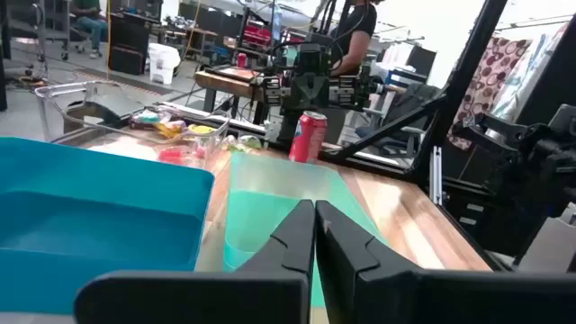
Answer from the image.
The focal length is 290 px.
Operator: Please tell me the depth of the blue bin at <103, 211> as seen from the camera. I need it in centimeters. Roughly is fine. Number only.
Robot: 36
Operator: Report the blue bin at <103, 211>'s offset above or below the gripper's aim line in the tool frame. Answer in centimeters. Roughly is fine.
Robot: down: 13
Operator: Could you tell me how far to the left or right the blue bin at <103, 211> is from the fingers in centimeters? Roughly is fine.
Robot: left: 25
